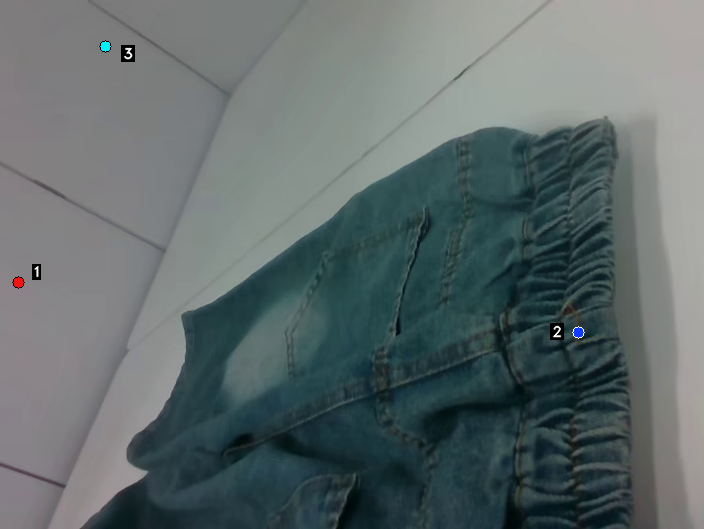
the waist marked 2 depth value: 237 mm
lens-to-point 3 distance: 1144 mm
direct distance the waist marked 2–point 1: 891 mm
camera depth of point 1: 938 mm
